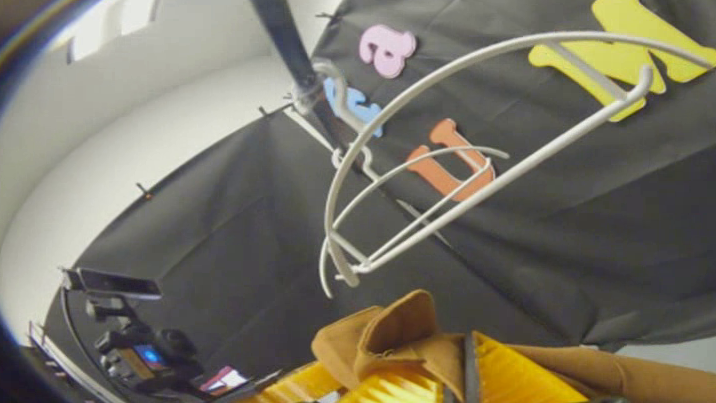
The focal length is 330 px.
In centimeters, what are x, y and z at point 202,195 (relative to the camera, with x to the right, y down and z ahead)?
(-74.8, -6.2, 144.8)

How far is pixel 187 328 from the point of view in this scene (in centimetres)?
131.9

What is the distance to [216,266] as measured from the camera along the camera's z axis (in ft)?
4.753

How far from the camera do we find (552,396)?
7.0 centimetres

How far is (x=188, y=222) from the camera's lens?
146.8cm

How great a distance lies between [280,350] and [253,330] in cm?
16.7

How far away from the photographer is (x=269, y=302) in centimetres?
139.4

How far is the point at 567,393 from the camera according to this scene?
2.71 inches

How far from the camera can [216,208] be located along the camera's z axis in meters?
1.460

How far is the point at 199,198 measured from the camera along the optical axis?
1.447 m

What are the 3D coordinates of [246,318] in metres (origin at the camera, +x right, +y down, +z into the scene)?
(-0.551, 0.578, 1.393)

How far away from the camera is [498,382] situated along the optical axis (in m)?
0.084

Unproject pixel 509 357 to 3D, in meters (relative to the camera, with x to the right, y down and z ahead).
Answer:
(0.054, 0.065, 0.099)
